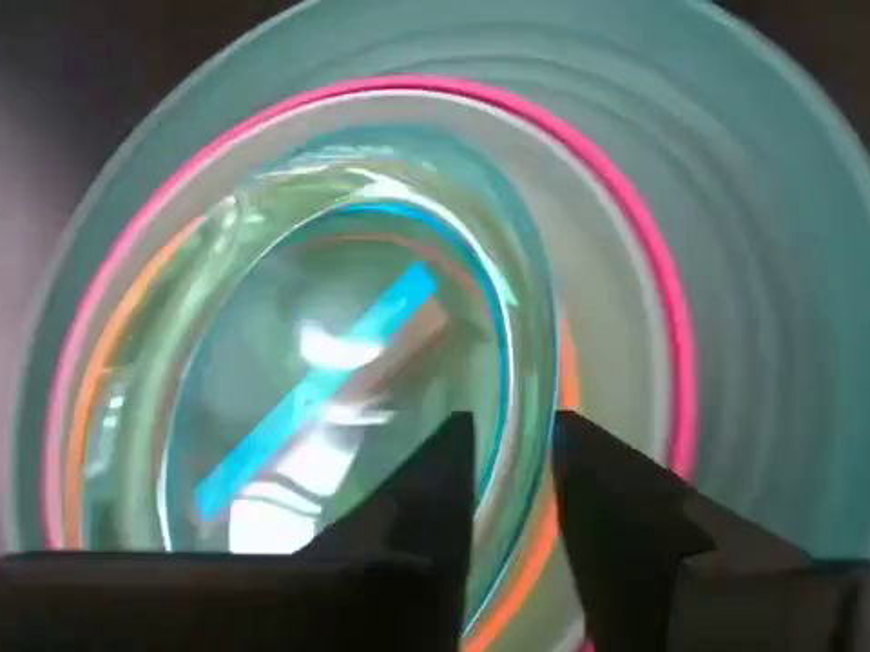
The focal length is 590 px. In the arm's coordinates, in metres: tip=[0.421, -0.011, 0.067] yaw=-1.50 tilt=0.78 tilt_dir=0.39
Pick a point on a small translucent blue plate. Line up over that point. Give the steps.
Small translucent blue plate: pixel (325, 390)
Where the gripper would land: (564, 483)
Error right in the image ≈ -0.066 m
Error up in the image ≈ 0.027 m
Image right, in the arm's axes = (cos(yaw), sin(yaw)) = (cos(-1.50), sin(-1.50)) = (0.071, -0.997)
Image up, in the arm's axes = (-sin(yaw), cos(yaw)) = (0.997, 0.071)
Move = error right × image right + error up × image up = -0.066 × (0.071, -0.997) + 0.027 × (0.997, 0.071) = (0.022, 0.068) m
Target = tip + move = (0.421, -0.011) + (0.022, 0.068) = (0.443, 0.057) m
Distance to move = √(0.022² + 0.068²) = 0.071 m
Lined up before the move (within 0.02 m)? 0.071 ≥ 0.02, so no
